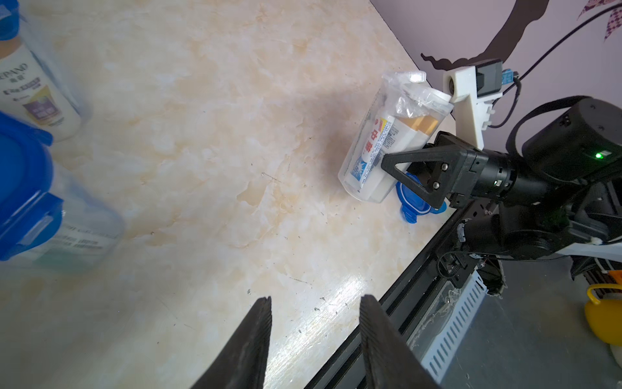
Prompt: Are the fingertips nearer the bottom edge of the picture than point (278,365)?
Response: no

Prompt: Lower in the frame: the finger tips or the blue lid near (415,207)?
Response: the finger tips

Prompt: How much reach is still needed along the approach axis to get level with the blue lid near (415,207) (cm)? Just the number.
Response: 28.3

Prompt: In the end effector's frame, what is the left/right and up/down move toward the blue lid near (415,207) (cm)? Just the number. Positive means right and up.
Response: (19.1, -12.7)

